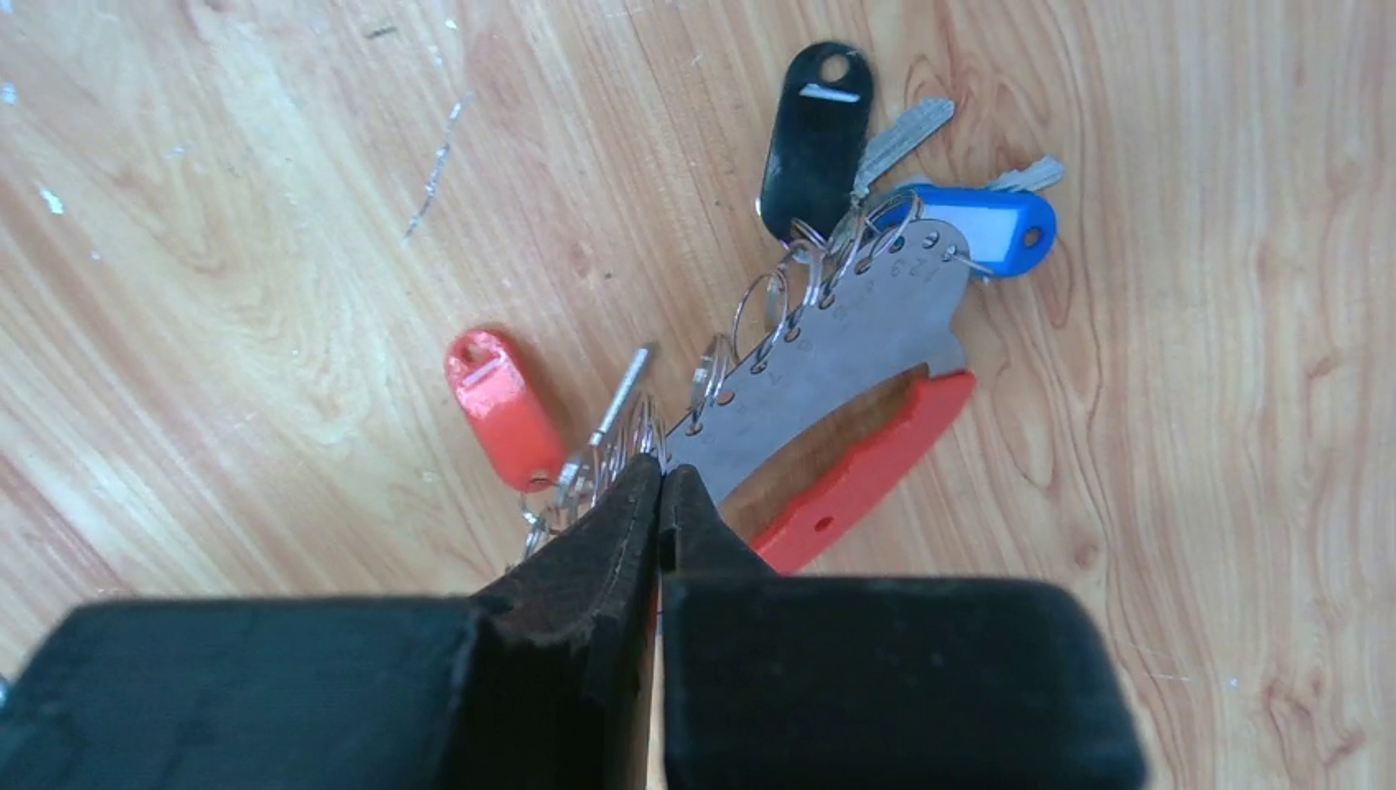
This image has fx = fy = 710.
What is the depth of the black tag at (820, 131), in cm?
16.7
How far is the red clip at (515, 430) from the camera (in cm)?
21.1
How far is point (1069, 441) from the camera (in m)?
0.210
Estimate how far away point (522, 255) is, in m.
0.190
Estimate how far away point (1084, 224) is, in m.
0.185
